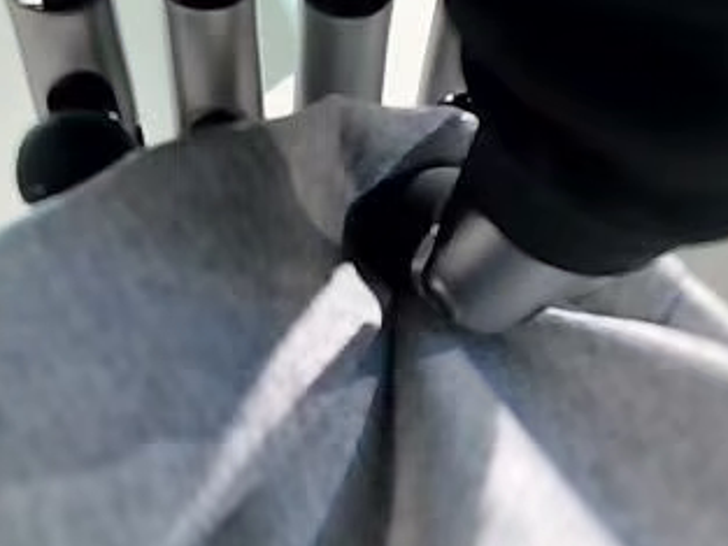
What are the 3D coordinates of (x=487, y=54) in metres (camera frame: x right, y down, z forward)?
(0.011, -0.019, 0.065)

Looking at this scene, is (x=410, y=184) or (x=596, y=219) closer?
(x=596, y=219)

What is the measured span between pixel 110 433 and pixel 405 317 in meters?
0.046

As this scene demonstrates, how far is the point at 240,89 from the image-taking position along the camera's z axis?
0.403 feet

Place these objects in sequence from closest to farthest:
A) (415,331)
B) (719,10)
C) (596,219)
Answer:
(719,10)
(596,219)
(415,331)

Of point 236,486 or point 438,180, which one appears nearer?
point 236,486

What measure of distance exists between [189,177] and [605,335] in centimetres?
6.1

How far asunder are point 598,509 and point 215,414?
0.047 meters

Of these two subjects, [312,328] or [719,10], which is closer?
[719,10]

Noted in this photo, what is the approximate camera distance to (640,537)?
0.282 feet

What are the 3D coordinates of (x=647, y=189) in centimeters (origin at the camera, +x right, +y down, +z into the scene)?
(2.6, -0.8, 7.0)

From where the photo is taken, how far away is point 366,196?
0.106m

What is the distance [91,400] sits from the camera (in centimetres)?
7.7

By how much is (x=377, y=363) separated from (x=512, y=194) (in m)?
0.031

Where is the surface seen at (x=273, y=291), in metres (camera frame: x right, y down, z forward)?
(-0.012, 0.002, 0.093)

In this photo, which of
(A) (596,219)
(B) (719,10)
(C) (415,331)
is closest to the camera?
(B) (719,10)

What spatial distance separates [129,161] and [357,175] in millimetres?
32

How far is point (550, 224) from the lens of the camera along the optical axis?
7.9 cm

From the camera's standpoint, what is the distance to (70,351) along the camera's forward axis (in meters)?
0.078

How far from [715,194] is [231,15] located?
76mm

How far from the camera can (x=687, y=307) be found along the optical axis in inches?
4.01

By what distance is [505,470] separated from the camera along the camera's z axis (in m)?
0.086

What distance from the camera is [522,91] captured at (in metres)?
0.067
